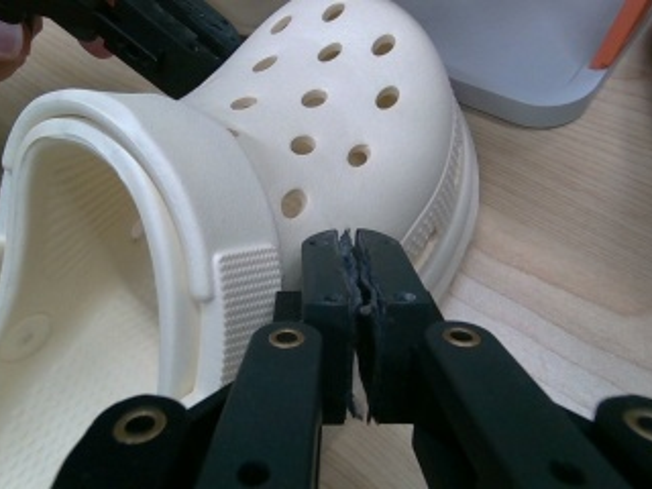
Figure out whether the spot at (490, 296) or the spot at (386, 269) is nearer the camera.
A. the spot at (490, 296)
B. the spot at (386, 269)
B
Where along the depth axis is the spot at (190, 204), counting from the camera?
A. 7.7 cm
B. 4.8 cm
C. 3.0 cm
A
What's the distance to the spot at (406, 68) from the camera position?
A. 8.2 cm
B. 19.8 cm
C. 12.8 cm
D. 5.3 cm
C
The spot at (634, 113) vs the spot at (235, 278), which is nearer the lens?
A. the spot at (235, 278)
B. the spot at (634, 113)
A
